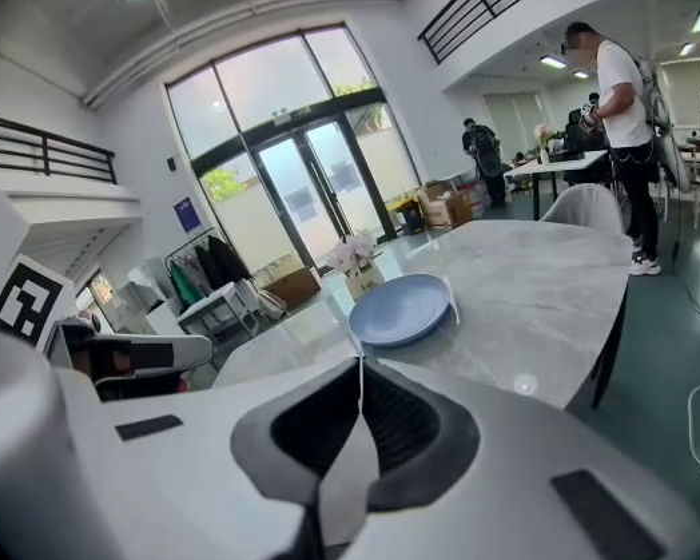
Next, the distance between pixel [233, 128] and pixel [198, 157]. Measure in feet. Digits only.
2.3
What is the Euclidean distance between pixel [250, 118] and pixel [237, 128], in feet? Digits only.
0.9
How far from the camera would you say pixel [198, 157] is, in feet? Digits only.
8.0
how far between pixel [271, 233] and pixel [492, 341]
Measure in feet. Digits only.
10.8
Judge whether pixel [271, 233] lies more than 25 feet away from the camera. (Y/N)
N
